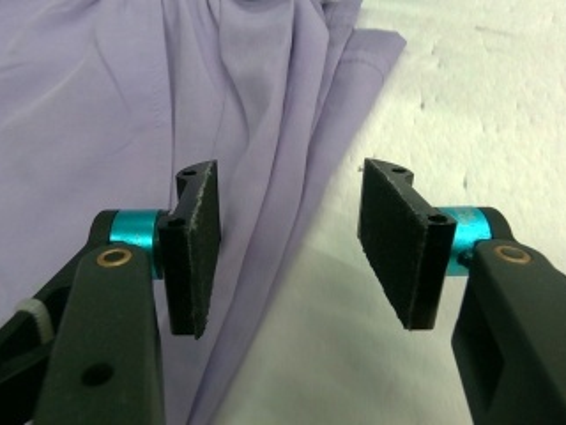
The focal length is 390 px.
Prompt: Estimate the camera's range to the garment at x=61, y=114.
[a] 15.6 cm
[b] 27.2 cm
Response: [a]

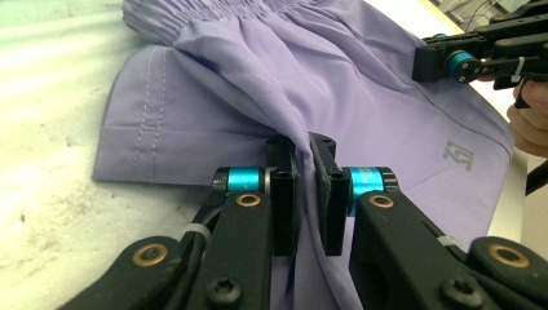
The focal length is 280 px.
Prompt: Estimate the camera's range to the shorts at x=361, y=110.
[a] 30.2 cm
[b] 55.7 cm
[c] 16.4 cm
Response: [c]

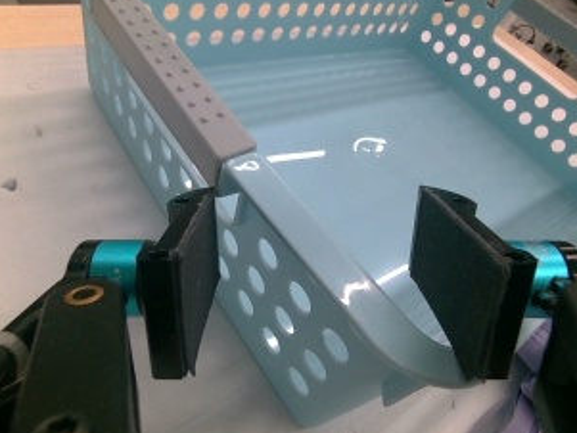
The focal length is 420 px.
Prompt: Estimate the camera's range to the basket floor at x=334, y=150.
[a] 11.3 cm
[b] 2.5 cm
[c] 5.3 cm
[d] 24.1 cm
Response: [d]

